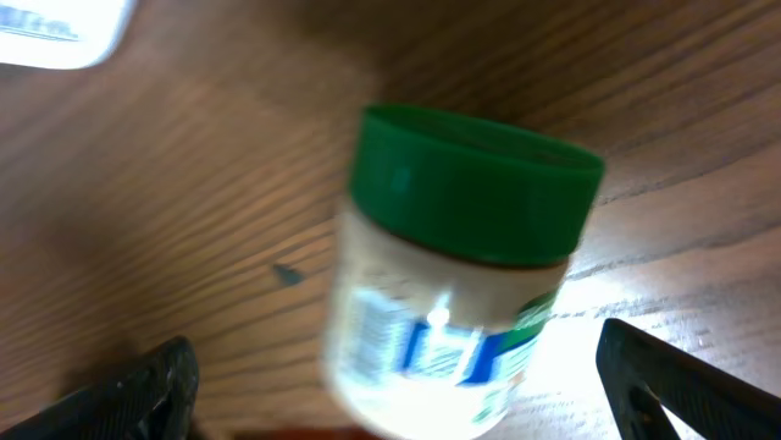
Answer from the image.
I'm trying to aim at the jar seen at (464, 245) — tell me the sideways and up/down shift. Don't use digits.
Right: seventeen millimetres; up: thirty millimetres
what depth is the jar seen at (464, 245) at
Don't use digits.
Eighty-six millimetres
